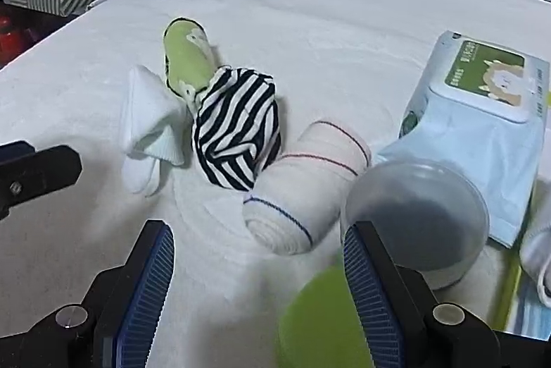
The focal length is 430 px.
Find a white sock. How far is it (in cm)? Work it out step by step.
Position in the image: (148, 129)
Endpoints: (155, 192), (157, 75)
Apparent span = sqrt((157 - 155)^2 + (192 - 75)^2) = 117 px
Actual span ≈ 7.7 cm
Depth = focal length * actual span / apparent span = 430 * 7.7 / 117 = 28.3 cm
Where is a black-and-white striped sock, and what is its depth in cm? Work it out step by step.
Position in the image: (236, 129)
Endpoints: (231, 189), (244, 68)
Apparent span = sqrt((244 - 231)^2 + (189 - 68)^2) = 122 px
Actual span ≈ 8.2 cm
Depth = focal length * actual span / apparent span = 430 * 8.2 / 122 = 28.9 cm
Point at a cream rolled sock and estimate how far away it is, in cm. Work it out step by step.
Position in the image: (307, 185)
Endpoints: (260, 245), (351, 131)
Apparent span = sqrt((351 - 260)^2 + (245 - 131)^2) = 146 px
Actual span ≈ 8.1 cm
Depth = focal length * actual span / apparent span = 430 * 8.1 / 146 = 23.9 cm
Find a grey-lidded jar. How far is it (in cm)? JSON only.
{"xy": [416, 213], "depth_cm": 18.3}
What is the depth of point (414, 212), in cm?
18.4
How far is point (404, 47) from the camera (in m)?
0.39
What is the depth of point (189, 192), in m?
0.28
